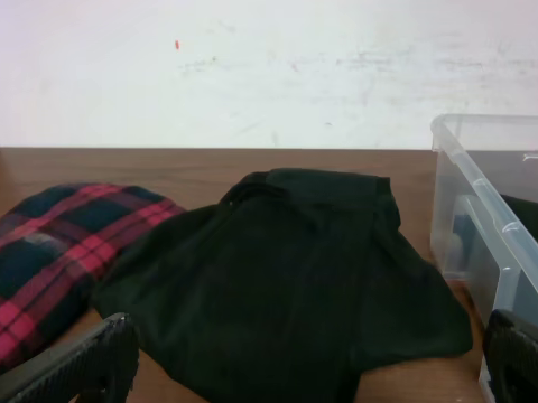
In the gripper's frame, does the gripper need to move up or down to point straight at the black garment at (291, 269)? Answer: Down.
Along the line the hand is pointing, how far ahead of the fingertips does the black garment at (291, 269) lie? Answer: 170 mm forward.
